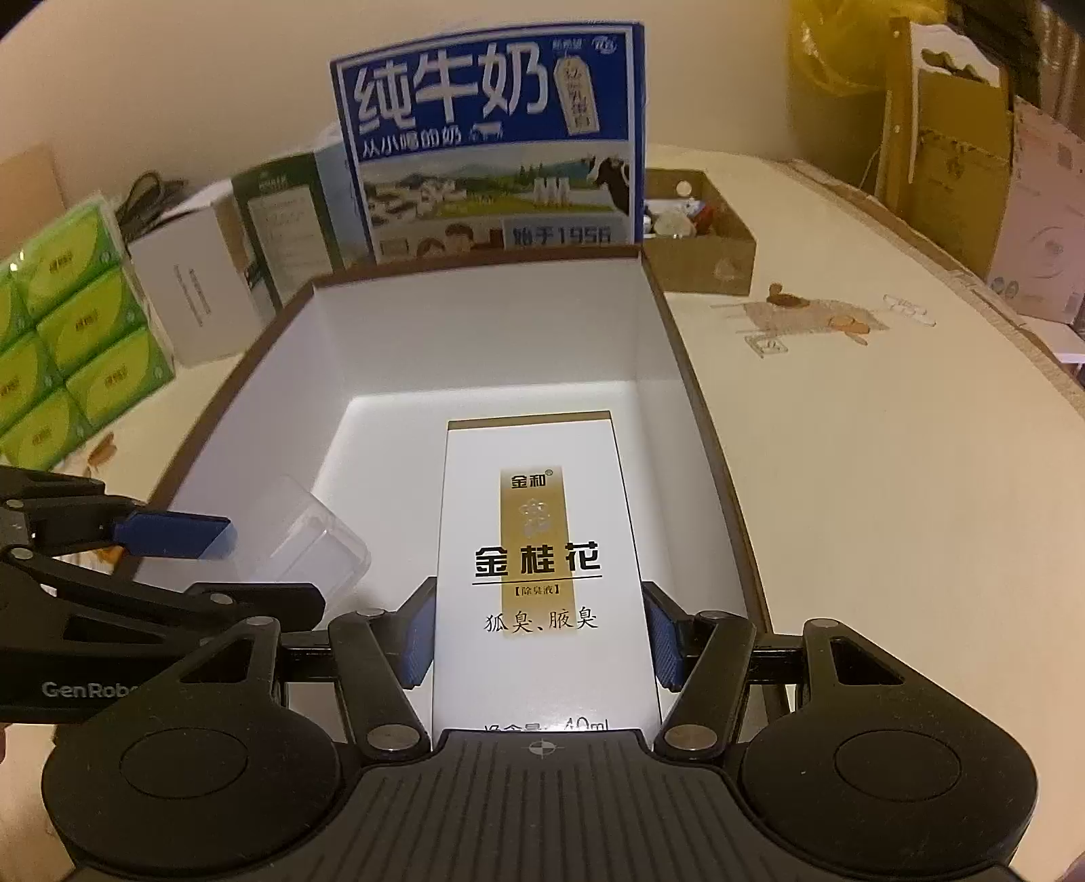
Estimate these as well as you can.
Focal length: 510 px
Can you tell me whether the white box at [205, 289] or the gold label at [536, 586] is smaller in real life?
the gold label
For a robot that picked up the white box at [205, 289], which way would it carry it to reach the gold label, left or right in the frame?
right
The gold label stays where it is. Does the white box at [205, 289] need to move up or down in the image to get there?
down
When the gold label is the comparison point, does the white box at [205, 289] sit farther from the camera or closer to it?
farther
